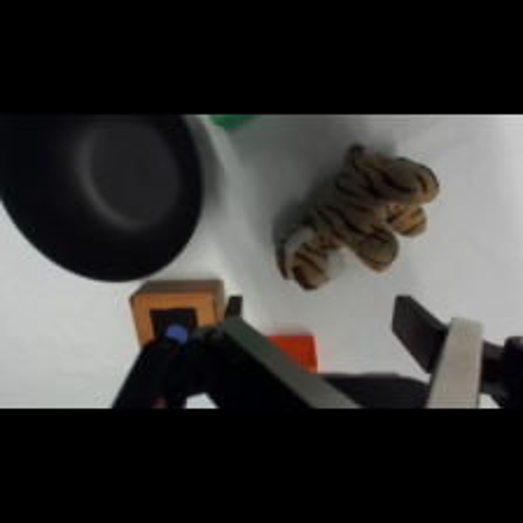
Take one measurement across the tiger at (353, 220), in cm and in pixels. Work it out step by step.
Real size ≈ 7.5 cm
Edges: (320, 195), (397, 253)
Size in the image = √((397 − 320)² + (253 − 195)²) = 96 px
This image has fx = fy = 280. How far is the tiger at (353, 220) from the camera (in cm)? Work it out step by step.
Depth = focal length × real size / size in the image = 280 × 7.5 / 96 = 21.9 cm
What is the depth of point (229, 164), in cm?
26.9
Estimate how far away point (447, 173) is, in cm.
25.5
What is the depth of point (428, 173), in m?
0.186
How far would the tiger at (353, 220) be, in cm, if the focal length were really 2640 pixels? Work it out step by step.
Depth = focal length × real size / size in the image = 2640 × 7.5 / 96 = 206.2 cm
